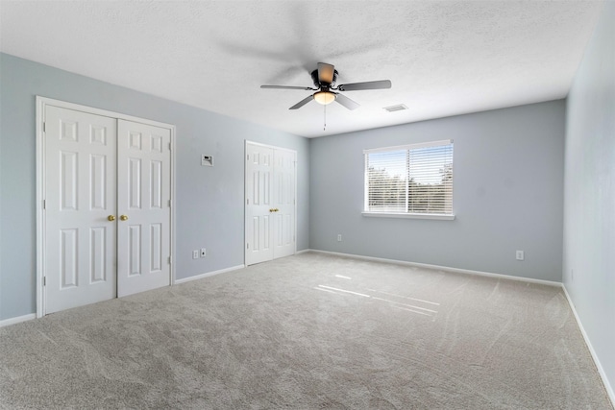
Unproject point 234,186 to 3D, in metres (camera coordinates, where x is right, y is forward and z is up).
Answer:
(-1.23, 4.97, 0.31)

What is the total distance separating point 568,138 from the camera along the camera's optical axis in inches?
143

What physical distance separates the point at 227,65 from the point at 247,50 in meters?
0.41

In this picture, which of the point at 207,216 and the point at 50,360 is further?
the point at 207,216

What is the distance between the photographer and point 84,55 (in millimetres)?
2787

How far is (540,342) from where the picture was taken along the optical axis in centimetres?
248

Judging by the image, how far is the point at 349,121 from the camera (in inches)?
200

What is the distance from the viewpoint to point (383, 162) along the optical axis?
220 inches

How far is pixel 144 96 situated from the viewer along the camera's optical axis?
3.81 meters

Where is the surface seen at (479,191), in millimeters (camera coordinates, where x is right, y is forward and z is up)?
(2678, 4555, 209)

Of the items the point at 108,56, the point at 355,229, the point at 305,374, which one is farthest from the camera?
the point at 355,229

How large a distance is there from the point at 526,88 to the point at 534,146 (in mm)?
961

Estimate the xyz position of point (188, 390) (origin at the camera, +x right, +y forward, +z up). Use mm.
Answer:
(-750, 1854, -1172)

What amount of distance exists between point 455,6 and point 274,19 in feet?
4.25

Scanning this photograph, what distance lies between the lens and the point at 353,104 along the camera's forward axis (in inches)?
133

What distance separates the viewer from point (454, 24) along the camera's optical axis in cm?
228

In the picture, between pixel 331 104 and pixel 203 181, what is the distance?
2.23m

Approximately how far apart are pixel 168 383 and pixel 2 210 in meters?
2.40

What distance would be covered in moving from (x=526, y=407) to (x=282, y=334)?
68.9 inches

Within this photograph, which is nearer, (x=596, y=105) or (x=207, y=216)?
(x=596, y=105)

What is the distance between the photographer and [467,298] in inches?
139

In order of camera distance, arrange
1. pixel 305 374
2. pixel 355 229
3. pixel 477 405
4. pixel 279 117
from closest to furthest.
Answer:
pixel 477 405 < pixel 305 374 < pixel 279 117 < pixel 355 229

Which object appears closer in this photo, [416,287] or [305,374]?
[305,374]
